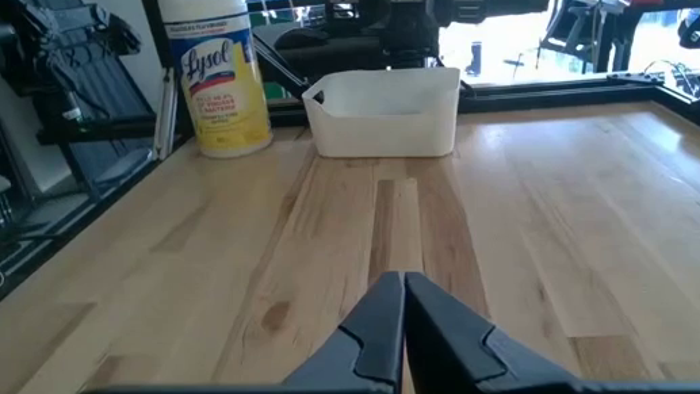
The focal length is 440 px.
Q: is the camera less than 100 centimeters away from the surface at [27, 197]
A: no
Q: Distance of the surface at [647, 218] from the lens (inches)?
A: 14.8 inches
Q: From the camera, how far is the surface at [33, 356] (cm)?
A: 31.6 centimeters
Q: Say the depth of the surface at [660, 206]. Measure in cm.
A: 39.0 centimeters
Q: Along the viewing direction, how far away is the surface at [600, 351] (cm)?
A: 25.7 centimeters
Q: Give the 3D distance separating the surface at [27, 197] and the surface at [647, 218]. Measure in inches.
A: 112.8 inches
